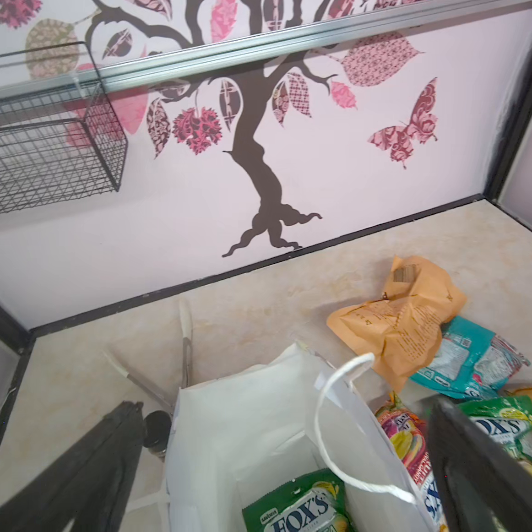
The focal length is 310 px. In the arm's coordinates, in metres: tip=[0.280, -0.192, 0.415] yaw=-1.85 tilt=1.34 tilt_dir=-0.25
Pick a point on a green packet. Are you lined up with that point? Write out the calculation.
Green packet: at (304, 506)
Where the gripper would land if lowered straight down: below the picture
Gap right in the picture ≈ -0.008 m
Gap up in the picture ≈ 0.056 m
Picture right, in the arm's axes = (cos(yaw), sin(yaw)) = (cos(-1.85), sin(-1.85)) = (-0.276, -0.961)
Picture up, in the arm's axes = (-sin(yaw), cos(yaw)) = (0.961, -0.276)
Move = gap right · picture right + gap up · picture up = -0.008 · (-0.276, -0.961) + 0.056 · (0.961, -0.276) = (0.056, -0.008) m
Target = tip + move = (0.280, -0.192) + (0.056, -0.008) = (0.336, -0.200) m
Distance to move = √(0.056² + (-0.008)²) = 0.057 m
Lined up (within 0.02 m)? 0.057 ≥ 0.02, so no
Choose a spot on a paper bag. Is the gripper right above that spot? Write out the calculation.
Paper bag: at (393, 327)
Where the gripper would land if lowered straight down: below the picture
Gap right in the picture ≈ 0.153 m
Gap up in the picture ≈ 0.259 m
Picture right, in the arm's axes = (cos(yaw), sin(yaw)) = (cos(-1.85), sin(-1.85)) = (-0.276, -0.961)
Picture up, in the arm's axes = (-sin(yaw), cos(yaw)) = (0.961, -0.276)
Move = gap right · picture right + gap up · picture up = 0.153 · (-0.276, -0.961) + 0.259 · (0.961, -0.276) = (0.207, -0.219) m
Target = tip + move = (0.280, -0.192) + (0.207, -0.219) = (0.487, -0.411) m
Distance to move = √(0.207² + (-0.219)²) = 0.301 m
Lined up (within 0.02 m)? 0.301 ≥ 0.02, so no
